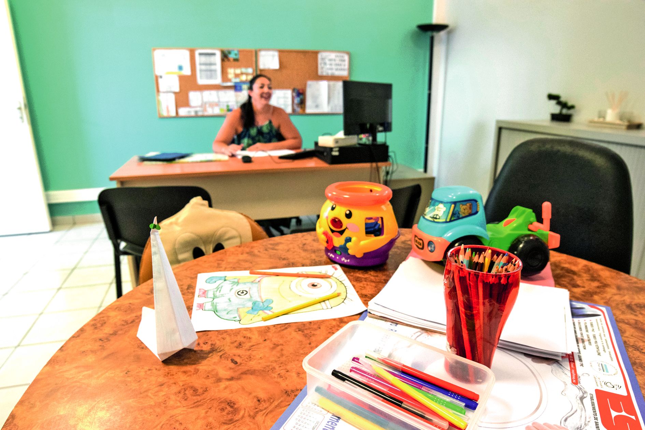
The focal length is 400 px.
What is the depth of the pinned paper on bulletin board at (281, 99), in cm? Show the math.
Endpoints: (288, 89), (288, 113)
Real size: about 24.2 cm
Size in the image = 113 - 89 = 24 px
Distance = focal length * real size / size in the image = 400 * 24.2 / 24 = 403.3 cm
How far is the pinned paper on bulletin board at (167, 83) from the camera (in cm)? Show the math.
Endpoints: (157, 83), (179, 83)
Real size: about 19.6 cm
Size in the image = 179 - 157 = 22 px
Distance = focal length * real size / size in the image = 400 * 19.6 / 22 = 356.4 cm
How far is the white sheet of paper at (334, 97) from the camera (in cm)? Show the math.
Endpoints: (335, 80), (335, 113)
Real size: about 32.8 cm
Size in the image = 113 - 80 = 33 px
Distance = focal length * real size / size in the image = 400 * 32.8 / 33 = 397.6 cm
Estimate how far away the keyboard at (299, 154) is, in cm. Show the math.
Endpoints: (279, 158), (316, 151)
Real size: about 24.2 cm
Size in the image = sqrt((316 - 279)^2 + (158 - 151)^2) = 38 px
Distance = focal length * real size / size in the image = 400 * 24.2 / 38 = 254.7 cm
